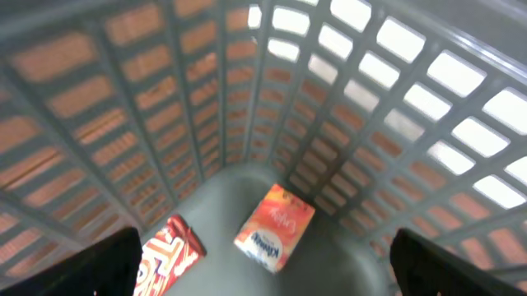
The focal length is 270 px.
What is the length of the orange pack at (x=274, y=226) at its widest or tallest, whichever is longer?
7.9 cm
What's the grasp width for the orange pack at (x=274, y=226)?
5.5 cm
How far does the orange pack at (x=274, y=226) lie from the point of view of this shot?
27.4 cm
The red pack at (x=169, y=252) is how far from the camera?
25.8 cm
